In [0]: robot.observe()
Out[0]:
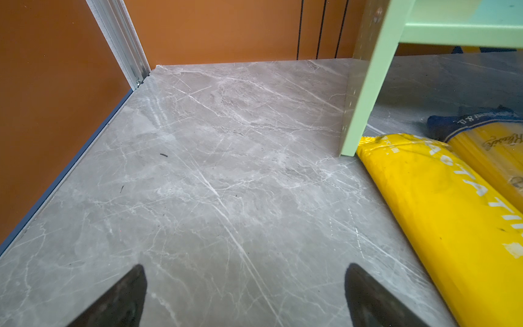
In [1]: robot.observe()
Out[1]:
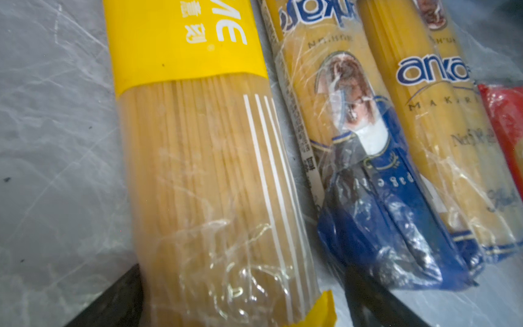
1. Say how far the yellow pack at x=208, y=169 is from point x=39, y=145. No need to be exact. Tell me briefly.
The actual distance between the yellow pack at x=208, y=169 and point x=39, y=145 is close to 0.09 m.
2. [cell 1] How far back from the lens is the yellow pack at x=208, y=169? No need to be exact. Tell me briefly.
The z-distance from the camera to the yellow pack at x=208, y=169 is 0.08 m.
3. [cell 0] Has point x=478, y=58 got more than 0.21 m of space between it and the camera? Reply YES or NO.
YES
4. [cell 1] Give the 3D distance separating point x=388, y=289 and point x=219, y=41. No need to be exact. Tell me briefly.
Between point x=388, y=289 and point x=219, y=41, the distance is 0.13 m.
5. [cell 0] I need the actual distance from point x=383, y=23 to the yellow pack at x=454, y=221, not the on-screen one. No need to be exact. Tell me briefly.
distance from point x=383, y=23 to the yellow pack at x=454, y=221 is roughly 0.14 m
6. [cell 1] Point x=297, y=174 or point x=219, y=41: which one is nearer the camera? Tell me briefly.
Of point x=297, y=174 and point x=219, y=41, nearest the camera position is point x=219, y=41.
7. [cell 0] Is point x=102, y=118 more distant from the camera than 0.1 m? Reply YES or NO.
YES
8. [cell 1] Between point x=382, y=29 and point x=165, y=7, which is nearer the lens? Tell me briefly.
Comparing point x=165, y=7 and point x=382, y=29, the smaller distance from the camera belongs to point x=165, y=7.
